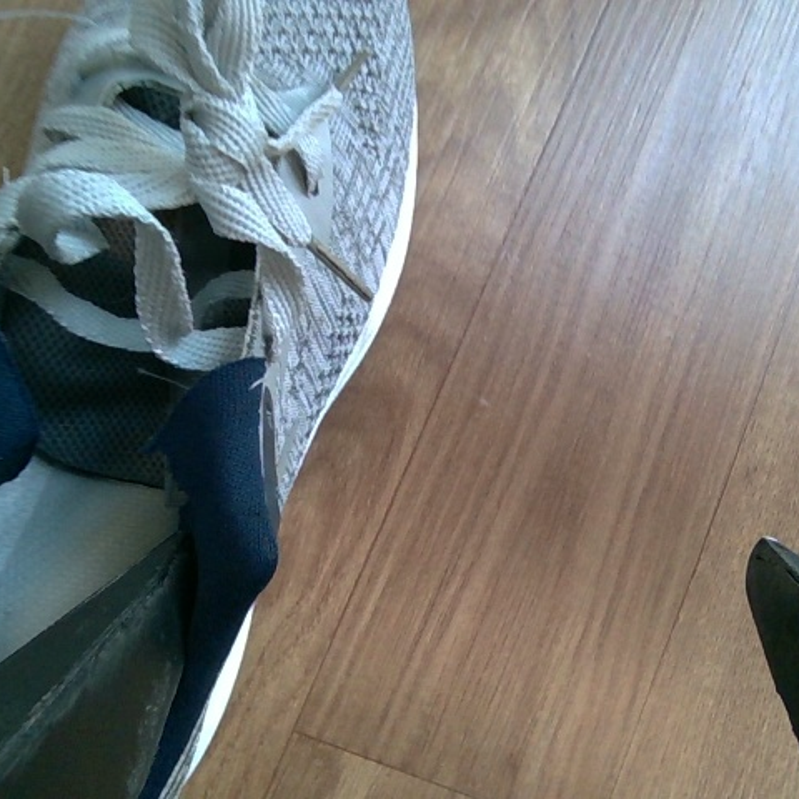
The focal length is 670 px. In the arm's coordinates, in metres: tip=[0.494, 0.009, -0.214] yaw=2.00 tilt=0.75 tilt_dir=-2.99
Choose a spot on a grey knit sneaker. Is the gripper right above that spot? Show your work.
Grey knit sneaker: pixel (350, 158)
Where the gripper would land: (353, 544)
Gap right in the image ≈ -0.017 m
Gap up in the image ≈ 0.081 m
Image right, in the arm's axes = (cos(yaw), sin(yaw)) = (cos(2.00), sin(2.00)) = (-0.416, 0.909)
Image up, in the arm's axes = (-sin(yaw), cos(yaw)) = (-0.909, -0.416)
Move = gap right × image right + gap up × image up = -0.017 × (-0.416, 0.909) + 0.081 × (-0.909, -0.416) = (-0.067, -0.049) m
New position = tip + move = (0.494, 0.009) + (-0.067, -0.049) = (0.427, -0.040) m
Length of the move = √((-0.067)² + (-0.049)²) = 0.083 m
Lined up (within 0.02 m)? 0.083 ≥ 0.02, so no
